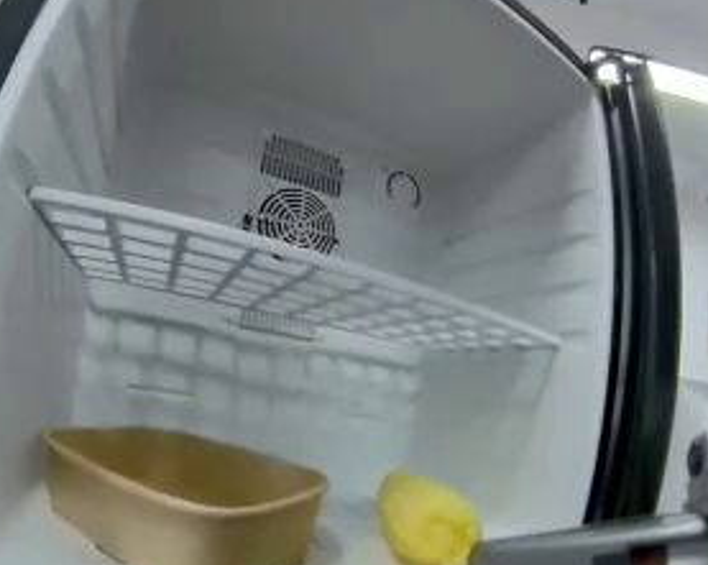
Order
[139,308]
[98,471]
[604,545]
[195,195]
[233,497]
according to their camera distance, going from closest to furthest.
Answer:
1. [604,545]
2. [98,471]
3. [233,497]
4. [139,308]
5. [195,195]

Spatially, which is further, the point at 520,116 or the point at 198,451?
the point at 520,116

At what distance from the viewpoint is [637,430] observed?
242mm

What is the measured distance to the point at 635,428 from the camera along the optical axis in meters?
0.24

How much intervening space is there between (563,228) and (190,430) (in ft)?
1.24

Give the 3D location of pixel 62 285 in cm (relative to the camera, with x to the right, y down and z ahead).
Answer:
(-18.1, -0.8, 20.5)

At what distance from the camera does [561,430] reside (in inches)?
10.87

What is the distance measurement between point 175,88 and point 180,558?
402mm

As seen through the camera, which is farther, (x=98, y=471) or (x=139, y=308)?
(x=139, y=308)

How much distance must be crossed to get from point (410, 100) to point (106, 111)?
280 mm

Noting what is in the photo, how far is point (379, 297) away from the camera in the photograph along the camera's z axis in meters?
0.25

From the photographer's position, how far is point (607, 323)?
279 mm

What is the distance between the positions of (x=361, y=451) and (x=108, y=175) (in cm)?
35.8

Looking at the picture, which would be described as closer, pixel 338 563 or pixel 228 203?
pixel 338 563

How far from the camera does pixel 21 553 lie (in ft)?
0.33

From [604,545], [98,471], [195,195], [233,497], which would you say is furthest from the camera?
[195,195]

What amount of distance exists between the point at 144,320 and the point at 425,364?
0.30m

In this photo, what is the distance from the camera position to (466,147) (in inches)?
17.48

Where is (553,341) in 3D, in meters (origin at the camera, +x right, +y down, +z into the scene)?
(0.160, 0.041, 0.296)

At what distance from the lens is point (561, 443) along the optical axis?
27.1 centimetres

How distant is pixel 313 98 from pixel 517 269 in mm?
264

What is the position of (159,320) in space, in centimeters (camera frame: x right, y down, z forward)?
(-17.0, 2.8, 31.3)

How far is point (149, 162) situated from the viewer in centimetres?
33.5
